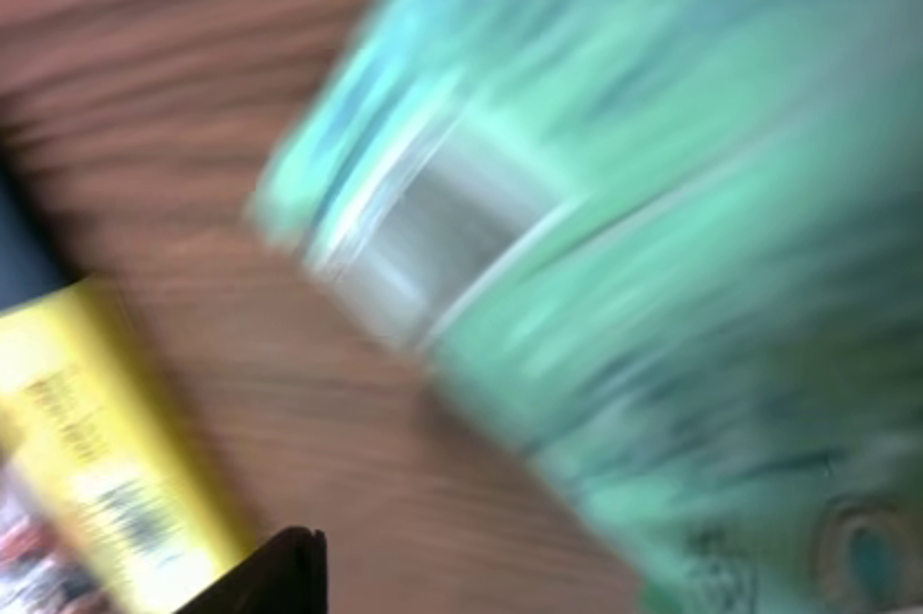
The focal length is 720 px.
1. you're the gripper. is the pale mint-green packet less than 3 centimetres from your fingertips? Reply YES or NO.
NO.
